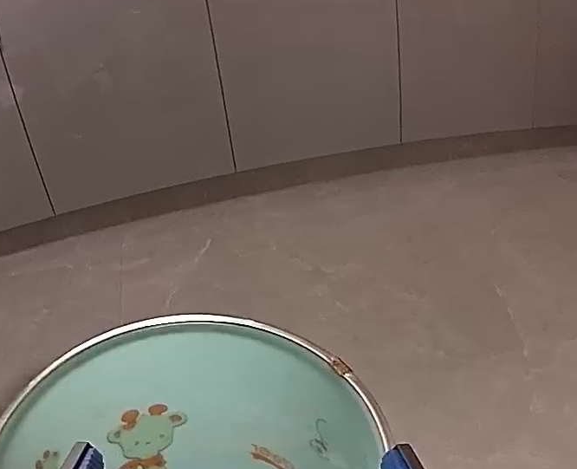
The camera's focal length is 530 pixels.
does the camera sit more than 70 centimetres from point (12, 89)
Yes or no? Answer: yes
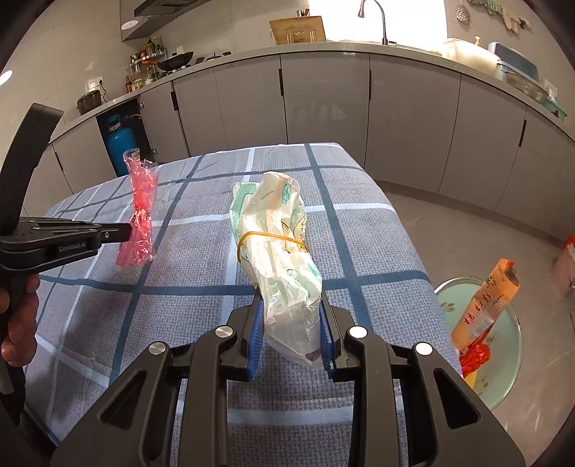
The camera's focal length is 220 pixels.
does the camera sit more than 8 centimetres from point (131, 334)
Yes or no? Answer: yes
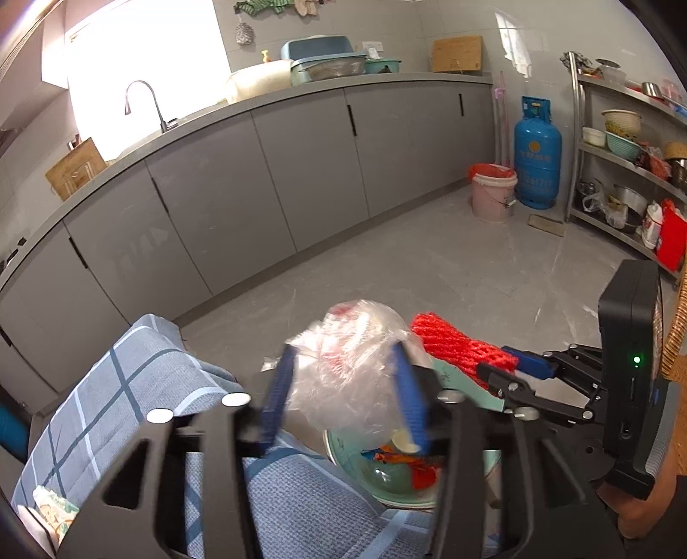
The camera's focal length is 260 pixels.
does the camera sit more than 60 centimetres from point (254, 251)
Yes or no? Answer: yes
